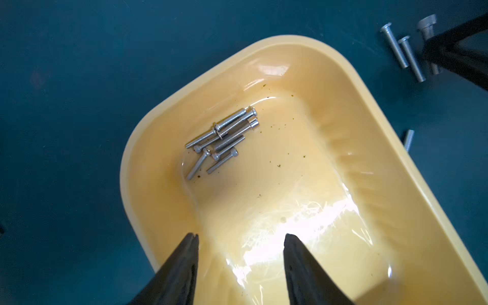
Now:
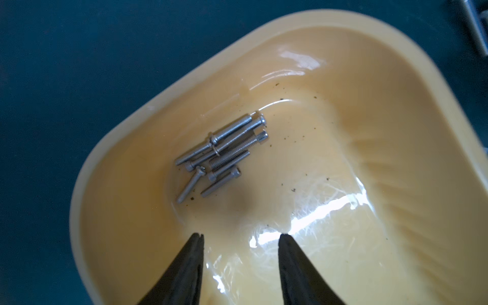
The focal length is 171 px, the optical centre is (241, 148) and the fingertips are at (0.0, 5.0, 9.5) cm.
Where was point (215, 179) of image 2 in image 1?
[218, 159]
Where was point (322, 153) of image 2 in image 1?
[299, 137]
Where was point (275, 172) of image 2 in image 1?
[265, 152]
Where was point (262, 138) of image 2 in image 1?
[254, 126]
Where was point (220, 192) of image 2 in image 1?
[222, 169]
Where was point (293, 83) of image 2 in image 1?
[276, 85]
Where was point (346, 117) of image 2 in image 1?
[314, 110]
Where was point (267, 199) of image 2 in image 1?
[259, 173]
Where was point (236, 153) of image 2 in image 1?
[235, 137]
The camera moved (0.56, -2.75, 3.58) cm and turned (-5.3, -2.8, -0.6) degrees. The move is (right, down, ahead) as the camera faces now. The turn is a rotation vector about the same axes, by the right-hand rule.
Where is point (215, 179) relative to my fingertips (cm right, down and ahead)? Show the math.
In image 1: (218, 159)
Lens distortion: small
Corrected for the turn = (218, 159) rotated by (5.3, 2.8, 0.6) degrees = (226, 143)
Shift in y = 143 − 179 = -36 px
Pixels from centre = 143 − 148 = -5 px
Depth = (focal length × move down − pixels from centre × move ahead) / shift = (171 × (-2.75) − (-5) × 3.58) / (-36) = (-470.25 − (-17.9)) / (-36) = -452.35 / (-36) = 12.6 cm
Right of the camera = (x − centre x) × depth / focal length = (215 − 241) × 12.6 / 171 = -1.9 cm
Down from the camera = (y − centre y) × depth / focal length = (179 − 148) × 12.6 / 171 = 2.3 cm
From the fingertips = (right, down, depth) − fingertips = (-1.9, 2.3, 12.6) − (0.0, 5.0, 9.5) = (-1.9, -2.7, 3.1) cm
Would closing now pinch that exact spot? no
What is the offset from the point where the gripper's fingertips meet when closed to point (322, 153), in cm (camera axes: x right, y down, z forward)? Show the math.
In image 1: (299, 137)
Lens distortion: small
Corrected for the turn = (299, 137) rotated by (5.3, 2.8, 0.6) degrees = (309, 121)
Shift in y = 121 − 153 = -32 px
Pixels from centre = 121 − 148 = -27 px
Depth = (focal length × move down − pixels from centre × move ahead) / shift = (171 × (-2.75) − (-27) × 3.58) / (-32) = (-470.25 − (-96.66)) / (-32) = -373.59 / (-32) = 11.7 cm
Right of the camera = (x − centre x) × depth / focal length = (322 − 241) × 11.7 / 171 = 5.5 cm
Down from the camera = (y − centre y) × depth / focal length = (153 − 148) × 11.7 / 171 = 0.3 cm
From the fingertips = (right, down, depth) − fingertips = (5.5, 0.3, 11.7) − (0.0, 5.0, 9.5) = (5.5, -4.7, 2.2) cm
Would closing now pinch that exact spot? no
